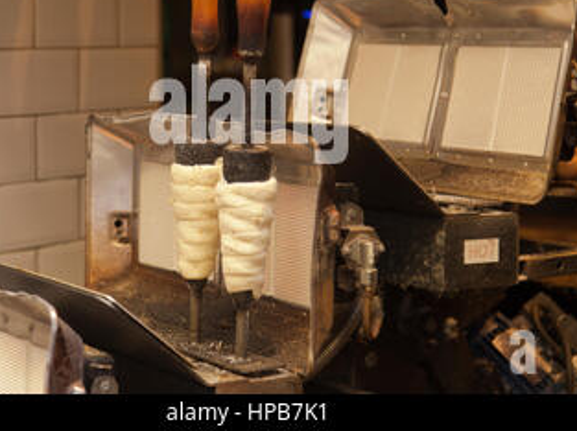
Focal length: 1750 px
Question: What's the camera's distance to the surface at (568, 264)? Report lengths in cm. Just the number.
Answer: 185.2

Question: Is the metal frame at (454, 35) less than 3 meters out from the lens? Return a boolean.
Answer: true

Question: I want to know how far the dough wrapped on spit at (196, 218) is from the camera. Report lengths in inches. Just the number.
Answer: 65.1

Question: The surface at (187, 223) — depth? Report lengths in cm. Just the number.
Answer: 165.9

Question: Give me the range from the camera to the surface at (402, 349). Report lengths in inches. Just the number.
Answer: 73.6

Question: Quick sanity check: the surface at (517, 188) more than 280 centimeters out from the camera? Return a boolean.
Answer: false

